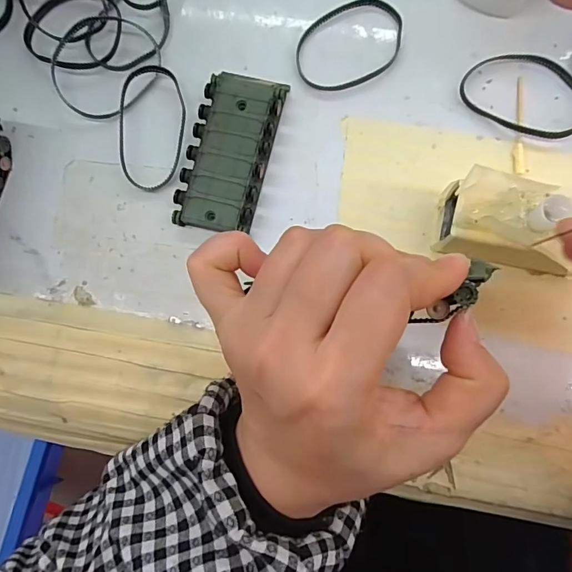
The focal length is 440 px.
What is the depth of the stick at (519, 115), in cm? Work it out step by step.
Opposite edges: (517, 78), (520, 175)
Actual size ≈ 5.5 cm
Size in pixels = √((520 − 517)² + (175 − 78)²) = 97 px
Depth = focal length × actual size ÷ size in pixels = 440 × 5.5 ÷ 97 = 24.9 cm
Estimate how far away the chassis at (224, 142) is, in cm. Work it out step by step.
Opposite edges: (248, 76), (205, 229)
Actual size ≈ 9.0 cm
Size in pixels = √((248 − 205)² + (229 − 76)²) = 159 px
Depth = focal length × actual size ÷ size in pixels = 440 × 9.0 ÷ 159 = 24.9 cm
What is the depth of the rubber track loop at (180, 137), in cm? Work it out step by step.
Opposite edges: (153, 64), (149, 192)
Actual size ≈ 7.4 cm
Size in pixels = √((153 − 149)² + (192 − 64)²) = 128 px
Depth = focal length × actual size ÷ size in pixels = 440 × 7.4 ÷ 128 = 25.4 cm
